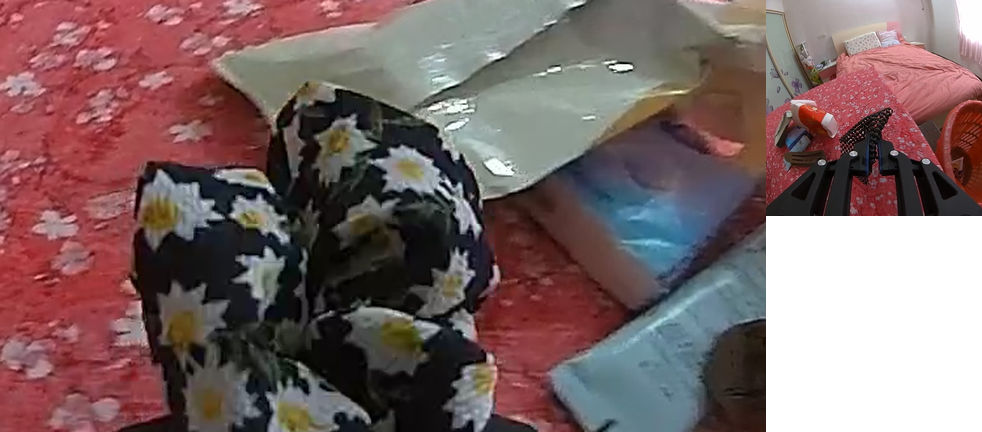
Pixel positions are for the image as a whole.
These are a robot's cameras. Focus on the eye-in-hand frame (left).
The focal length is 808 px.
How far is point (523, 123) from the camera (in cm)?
20.6
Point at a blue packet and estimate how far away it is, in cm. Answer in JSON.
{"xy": [658, 218], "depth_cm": 21.2}
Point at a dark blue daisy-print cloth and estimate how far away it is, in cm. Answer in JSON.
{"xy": [318, 309], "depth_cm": 9.6}
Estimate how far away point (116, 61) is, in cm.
24.3
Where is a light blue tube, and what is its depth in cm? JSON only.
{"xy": [684, 348], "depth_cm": 19.2}
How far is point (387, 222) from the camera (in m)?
0.095
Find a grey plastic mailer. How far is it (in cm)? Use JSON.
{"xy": [501, 61], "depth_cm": 21.7}
